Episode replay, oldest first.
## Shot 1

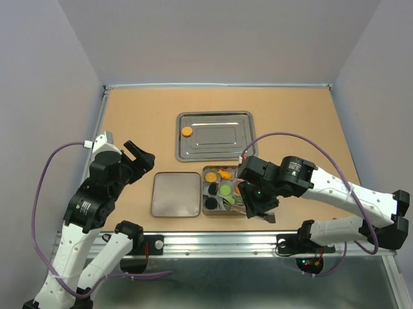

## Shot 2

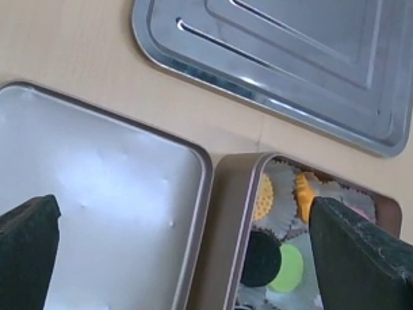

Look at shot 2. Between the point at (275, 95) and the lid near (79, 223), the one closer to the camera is the lid near (79, 223).
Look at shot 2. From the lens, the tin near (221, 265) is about 0.408 meters away.
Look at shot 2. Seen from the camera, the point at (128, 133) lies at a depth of 0.406 meters.
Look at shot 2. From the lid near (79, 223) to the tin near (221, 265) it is 0.112 meters.
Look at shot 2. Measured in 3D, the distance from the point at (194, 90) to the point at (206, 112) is 0.022 meters.
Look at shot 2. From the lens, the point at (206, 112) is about 0.449 meters away.
